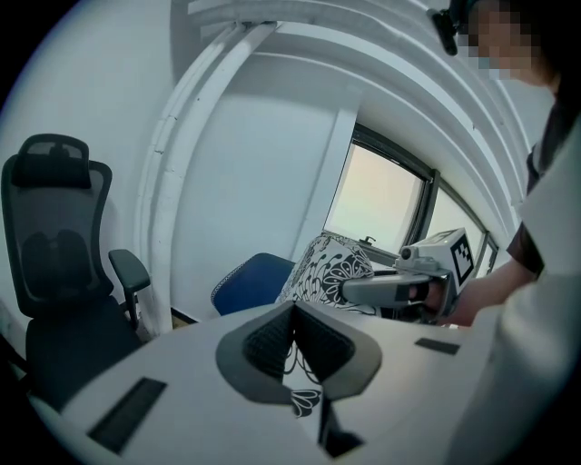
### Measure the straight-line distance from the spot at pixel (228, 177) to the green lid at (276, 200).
can't see any green lid

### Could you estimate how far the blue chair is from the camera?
approx. 45.9 centimeters

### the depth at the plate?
not in the image

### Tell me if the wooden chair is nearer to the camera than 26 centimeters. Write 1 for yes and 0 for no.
no wooden chair in view

